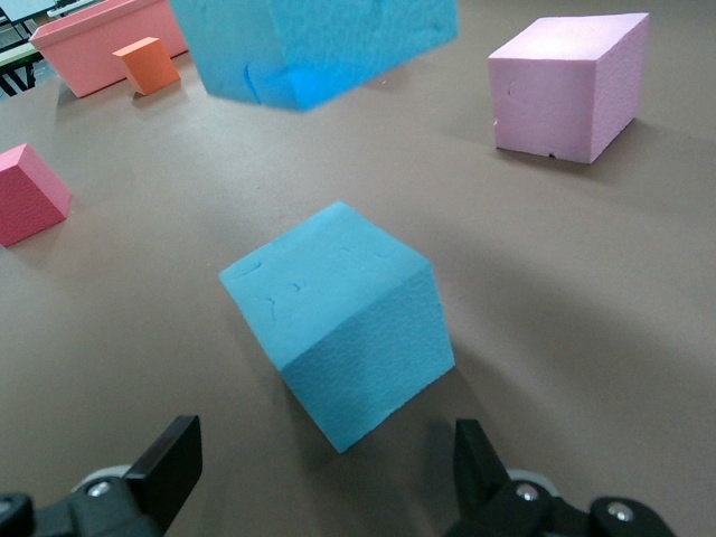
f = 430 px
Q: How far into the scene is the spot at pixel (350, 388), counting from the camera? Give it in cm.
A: 15.3 centimeters, roughly.
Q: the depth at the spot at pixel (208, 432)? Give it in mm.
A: Estimated at 195 millimeters.
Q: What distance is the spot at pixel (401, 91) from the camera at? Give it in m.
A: The spot at pixel (401, 91) sits about 0.418 meters away.
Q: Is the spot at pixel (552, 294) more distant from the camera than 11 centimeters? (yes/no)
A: yes
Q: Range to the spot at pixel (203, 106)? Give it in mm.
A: It's about 557 millimeters away.
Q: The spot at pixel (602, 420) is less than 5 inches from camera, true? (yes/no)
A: no
